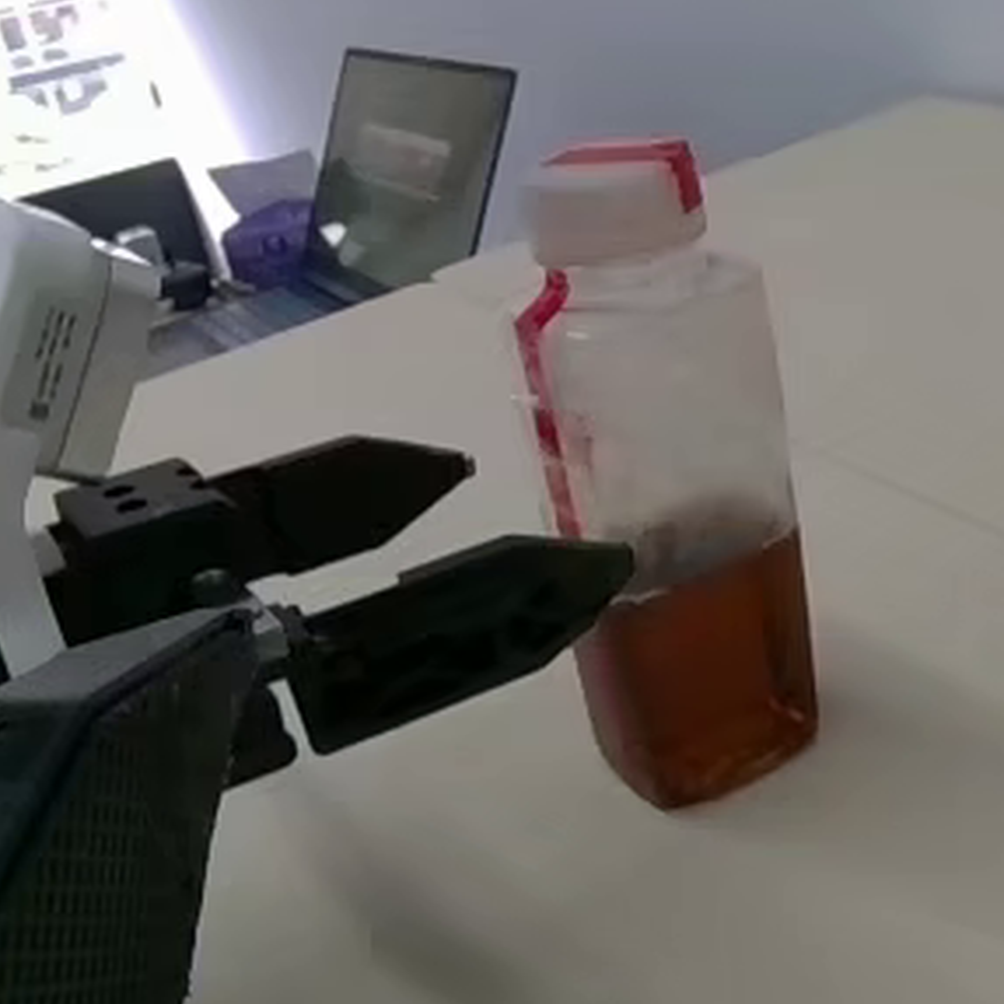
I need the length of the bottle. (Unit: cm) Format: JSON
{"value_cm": 16.4}
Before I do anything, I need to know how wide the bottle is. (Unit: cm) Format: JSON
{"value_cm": 6.0}
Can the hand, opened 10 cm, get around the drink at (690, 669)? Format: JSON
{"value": true}
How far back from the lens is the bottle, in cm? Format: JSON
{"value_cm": 31.3}
